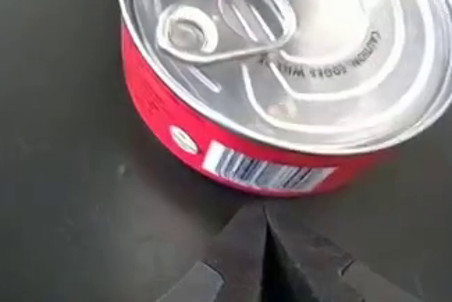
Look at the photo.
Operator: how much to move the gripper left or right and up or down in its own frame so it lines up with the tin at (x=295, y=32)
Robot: Right: 0.006 m and up: 0.045 m
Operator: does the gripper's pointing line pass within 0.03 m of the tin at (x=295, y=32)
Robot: No
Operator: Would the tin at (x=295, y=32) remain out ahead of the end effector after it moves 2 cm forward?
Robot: No
